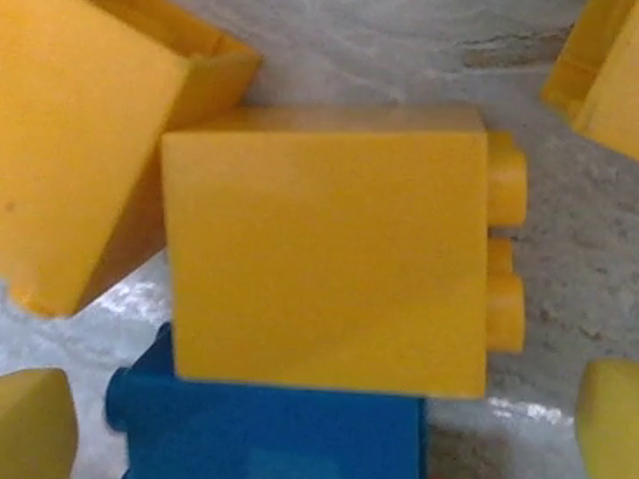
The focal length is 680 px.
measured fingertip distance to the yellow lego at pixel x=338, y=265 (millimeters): 25
